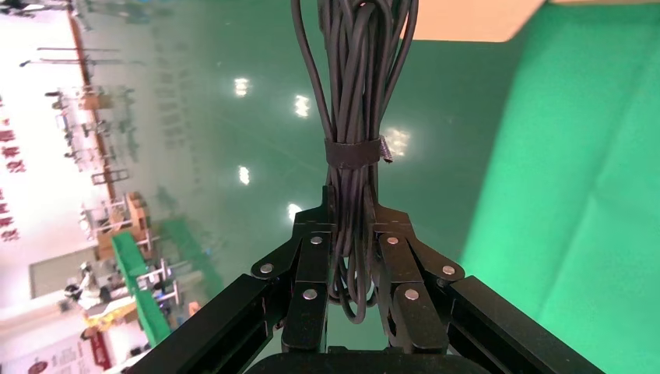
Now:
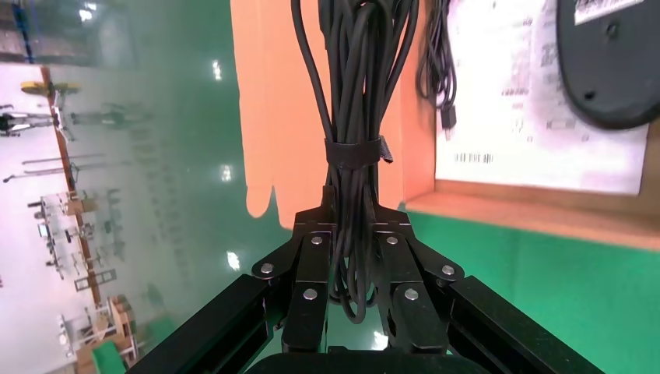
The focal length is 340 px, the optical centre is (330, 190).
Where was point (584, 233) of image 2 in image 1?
out of view
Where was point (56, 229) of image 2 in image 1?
[73, 122]
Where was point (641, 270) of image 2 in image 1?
out of view
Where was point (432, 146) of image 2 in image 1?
out of view
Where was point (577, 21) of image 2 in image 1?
out of view
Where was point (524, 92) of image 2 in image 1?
out of view
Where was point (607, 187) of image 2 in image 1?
out of view
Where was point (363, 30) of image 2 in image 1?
moved
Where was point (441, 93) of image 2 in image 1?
out of view
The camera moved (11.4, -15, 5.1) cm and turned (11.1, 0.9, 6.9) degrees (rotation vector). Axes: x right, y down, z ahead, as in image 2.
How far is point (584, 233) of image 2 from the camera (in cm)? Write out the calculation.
Match in image 1: out of view, so can't triangulate
Depth by eye ≈ 20.2 cm
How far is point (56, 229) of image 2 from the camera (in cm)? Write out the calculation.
Match in image 1: (73, 122)
Lens distortion: small
Without the rotation = (73, 122) rotated by (-11.1, -0.9, -6.9) degrees = (65, 220)
Shift in x = 65 - 56 = 9 px, too small to triangulate
Depth by eye ≈ 509.7 cm
